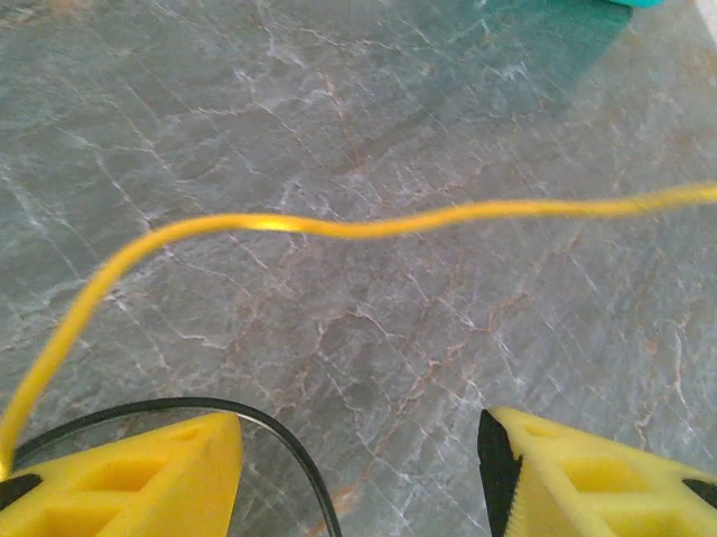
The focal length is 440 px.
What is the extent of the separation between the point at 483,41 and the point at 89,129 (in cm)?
19.9

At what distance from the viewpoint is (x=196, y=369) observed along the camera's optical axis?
0.383ft

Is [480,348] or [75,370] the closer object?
[75,370]

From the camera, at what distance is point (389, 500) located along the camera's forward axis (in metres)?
0.133

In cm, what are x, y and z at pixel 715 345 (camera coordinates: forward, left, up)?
(26.3, -21.8, -4.6)

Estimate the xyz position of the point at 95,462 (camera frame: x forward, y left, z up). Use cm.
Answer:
(7.0, 4.1, -3.1)

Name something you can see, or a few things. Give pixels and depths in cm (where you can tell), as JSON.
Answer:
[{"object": "table", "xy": [370, 134], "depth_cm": 17.3}, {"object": "black cable", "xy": [297, 452]}]

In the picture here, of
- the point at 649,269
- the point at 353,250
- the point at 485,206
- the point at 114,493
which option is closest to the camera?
the point at 114,493

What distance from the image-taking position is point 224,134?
0.141 metres

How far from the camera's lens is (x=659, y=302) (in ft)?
0.805

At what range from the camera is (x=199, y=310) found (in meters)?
0.122

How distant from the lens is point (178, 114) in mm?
135

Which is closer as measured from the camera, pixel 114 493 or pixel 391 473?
pixel 114 493

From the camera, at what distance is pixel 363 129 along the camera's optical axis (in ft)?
0.562

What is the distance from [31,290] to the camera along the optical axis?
4.08 inches

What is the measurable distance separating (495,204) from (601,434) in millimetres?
110

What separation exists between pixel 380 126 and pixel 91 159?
10.4 centimetres

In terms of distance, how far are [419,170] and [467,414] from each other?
9.6 centimetres
